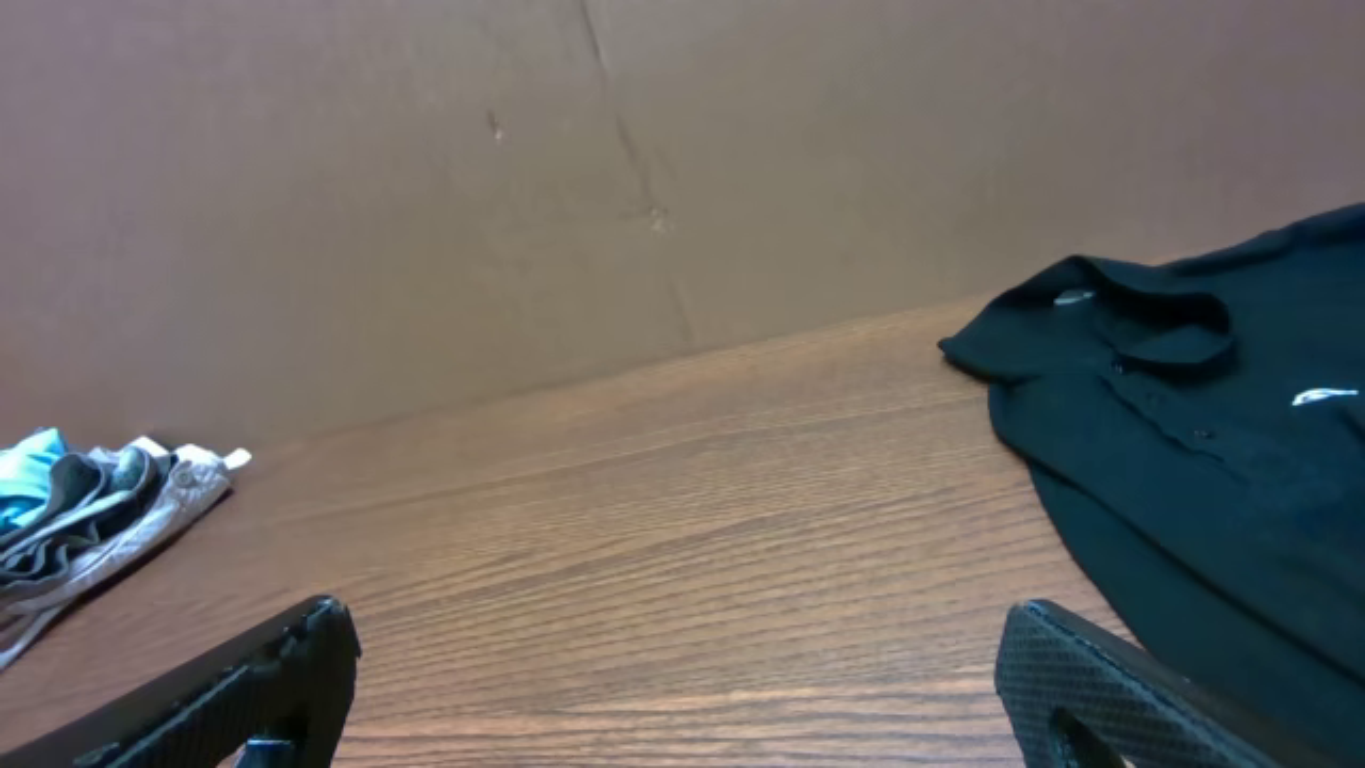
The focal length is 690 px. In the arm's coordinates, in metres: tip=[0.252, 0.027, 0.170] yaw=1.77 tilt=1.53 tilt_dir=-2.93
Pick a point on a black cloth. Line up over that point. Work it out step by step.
Black cloth: at (1148, 363)
Where the gripper would land: below the picture
Offset right in the picture ≈ 0.231 m
Offset up in the picture ≈ 0.285 m
Picture right, in the arm's axes = (cos(yaw), sin(yaw)) = (cos(1.77), sin(1.77)) = (-0.198, 0.980)
Picture up, in the arm's axes = (-sin(yaw), cos(yaw)) = (-0.980, -0.198)
Move = offset right * picture right + offset up * picture up = 0.231 * (-0.198, 0.980) + 0.285 * (-0.980, -0.198) = (-0.325, 0.170) m
Target = tip + move = (0.252, 0.027) + (-0.325, 0.170) = (-0.073, 0.197) m
Length of the move = sqrt((-0.325)^2 + 0.170^2) = 0.367 m
Already lined up (within 0.02 m)? 0.367 >= 0.02, so no
